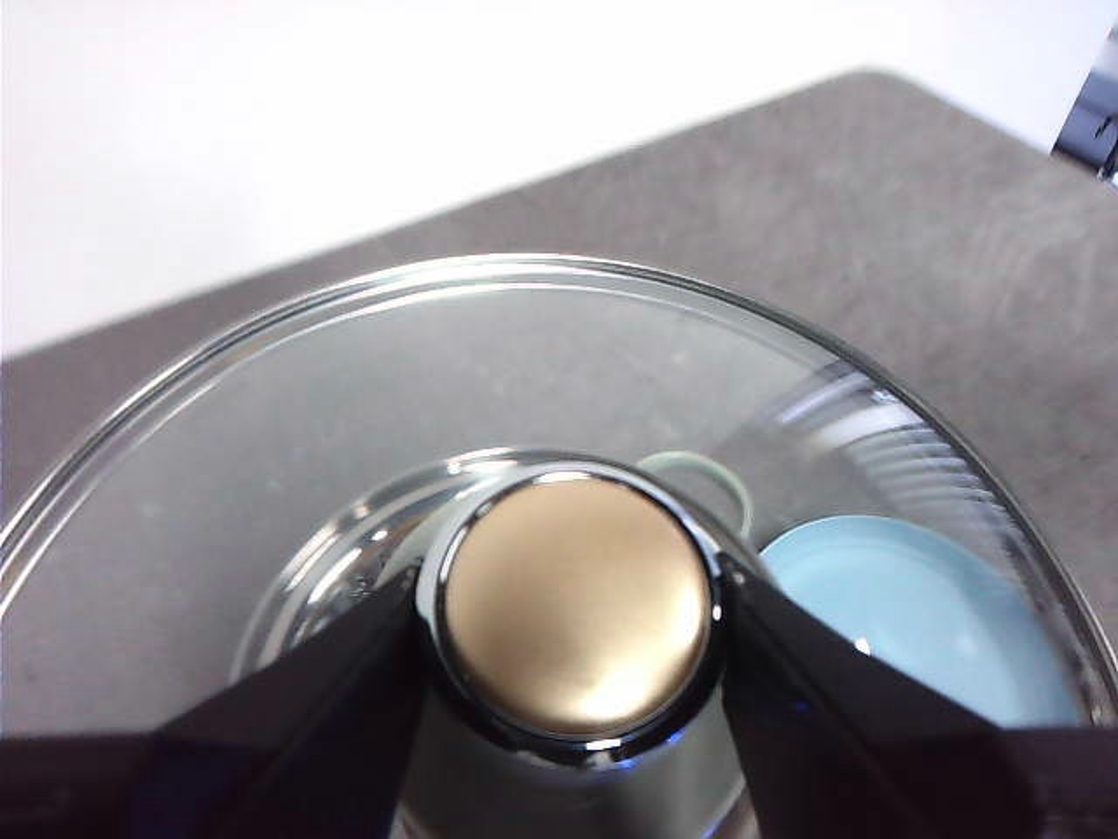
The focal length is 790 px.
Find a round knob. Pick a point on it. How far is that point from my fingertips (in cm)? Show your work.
Where the fingertips would meet: pixel (571, 580), depth ≈ 13.3 cm
Round knob: pixel (577, 593), depth ≈ 10.5 cm
Ahead = object depth - fingertip depth = 10.5 - 13.3 = -2.8 cm
Right of the fingertips ≈ 0.1 cm
Down from the fingertips ≈ -0.4 cm
Total distance = √(ahead² + right² + down²) = √((-2.8)² + 0.1² + (-0.4)²) = 2.8 cm
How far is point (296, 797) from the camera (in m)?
0.083
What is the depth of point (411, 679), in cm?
11.9
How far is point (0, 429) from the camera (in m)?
0.586
